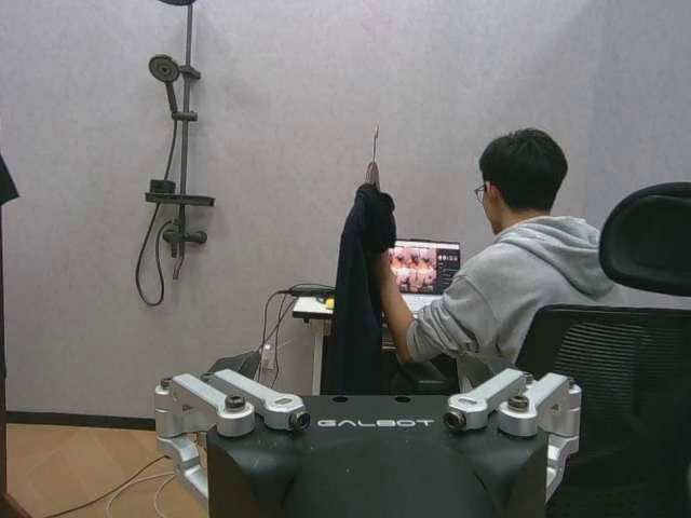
The garment seen at (358,303) has a depth from the camera of 0.90 m.
The camera sees the surface at (157,266) at a depth of 1.95 m.
The vector from the surface at (171,181) to the surface at (157,266) has a length of 0.40 m.
The photo places the surface at (580,29) at a depth of 1.87 m.
The surface at (333,111) lies at roughly 1.90 m from the camera.
In the real scene, the surface at (385,77) and the garment seen at (358,303) are separated by 1.36 m, point to point.
